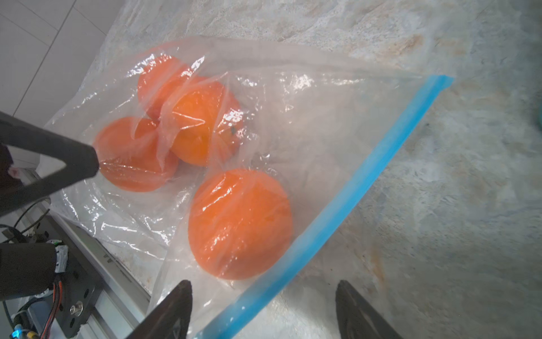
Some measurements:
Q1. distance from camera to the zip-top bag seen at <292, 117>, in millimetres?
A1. 203mm

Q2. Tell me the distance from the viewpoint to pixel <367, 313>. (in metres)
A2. 0.070m

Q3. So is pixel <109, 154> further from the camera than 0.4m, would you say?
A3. nope

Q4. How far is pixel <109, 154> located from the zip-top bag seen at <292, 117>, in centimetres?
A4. 18.4cm

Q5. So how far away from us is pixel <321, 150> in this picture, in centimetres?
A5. 18.3cm

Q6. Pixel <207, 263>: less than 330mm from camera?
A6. yep

